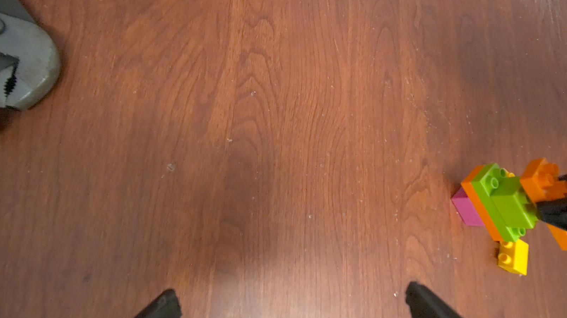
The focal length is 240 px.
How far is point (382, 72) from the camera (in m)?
0.256
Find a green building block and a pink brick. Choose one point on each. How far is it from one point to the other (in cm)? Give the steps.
Green building block: at (494, 207), depth: about 22.6 cm
Pink brick: at (468, 211), depth: about 24.6 cm
Offset across the image: about 1.3 cm
Depth offset = 24.6 - 22.6 = 2.0 cm
Total distance = sqrt(offset across the image^2 + depth offset^2) = sqrt(1.3^2 + 2.0^2) = 2.4 cm
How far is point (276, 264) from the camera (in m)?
0.186
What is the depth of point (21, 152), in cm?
14.8
